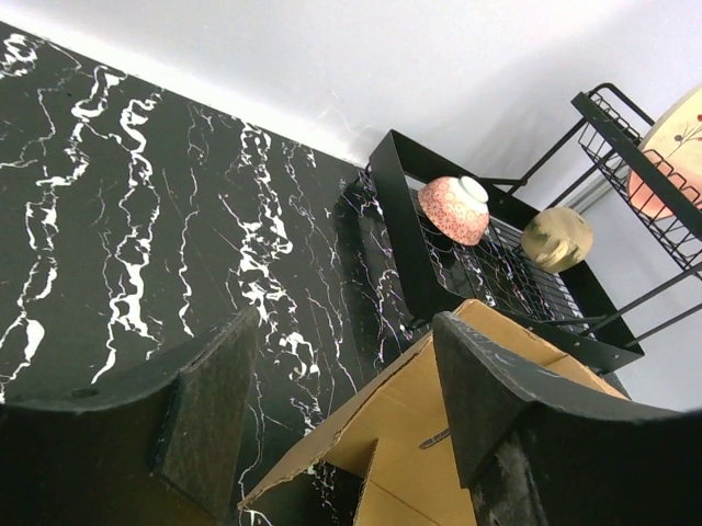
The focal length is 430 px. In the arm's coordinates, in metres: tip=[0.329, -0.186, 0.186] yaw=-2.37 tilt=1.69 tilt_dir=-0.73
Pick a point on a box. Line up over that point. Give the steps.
Box: at (406, 416)
Spot straight below the gripper: (185, 489)
Error right in the image ≈ 0.102 m
Error up in the image ≈ 0.039 m
Image right, in the arm's axes = (cos(yaw), sin(yaw)) = (cos(-2.37), sin(-2.37)) = (-0.717, -0.697)
Image up, in the arm's axes = (-sin(yaw), cos(yaw)) = (0.697, -0.717)
Move = error right · image right + error up · image up = 0.102 · (-0.717, -0.697) + 0.039 · (0.697, -0.717) = (-0.046, -0.099) m
Goal = tip + move = (0.329, -0.186) + (-0.046, -0.099) = (0.283, -0.285) m
Length of the move = √((-0.046)² + (-0.099)²) = 0.109 m
Lined up to begin with (within 0.02 m)? 0.109 ≥ 0.02, so no
